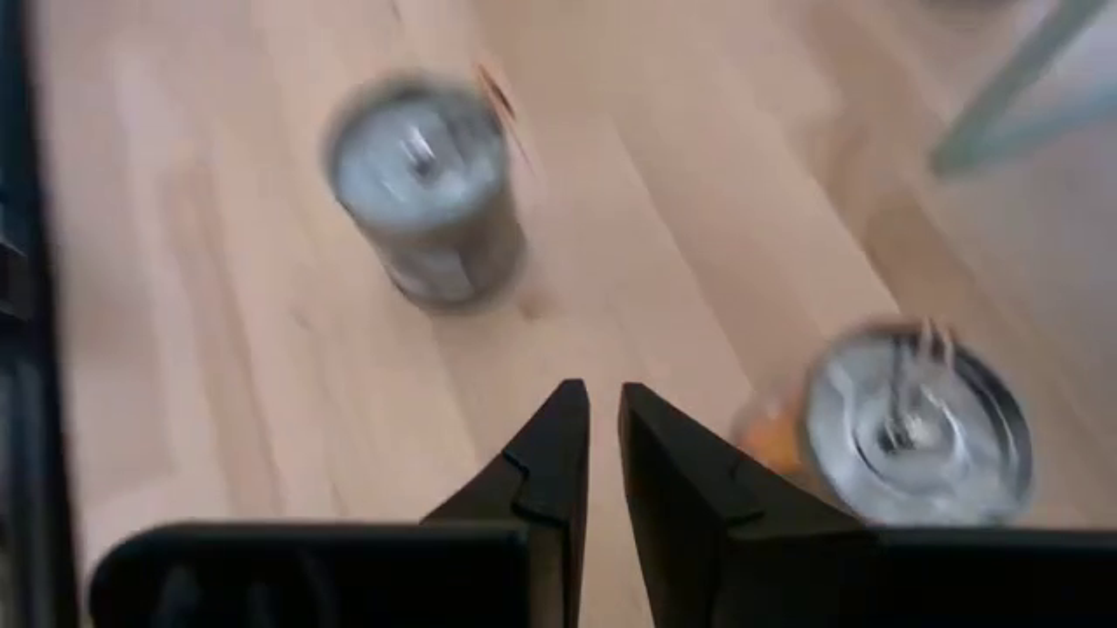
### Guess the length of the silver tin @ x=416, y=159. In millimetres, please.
Approximately 111 millimetres.

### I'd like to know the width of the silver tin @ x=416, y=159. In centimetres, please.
6.9 centimetres or so.

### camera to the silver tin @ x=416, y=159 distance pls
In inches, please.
Its depth is about 9.4 inches.

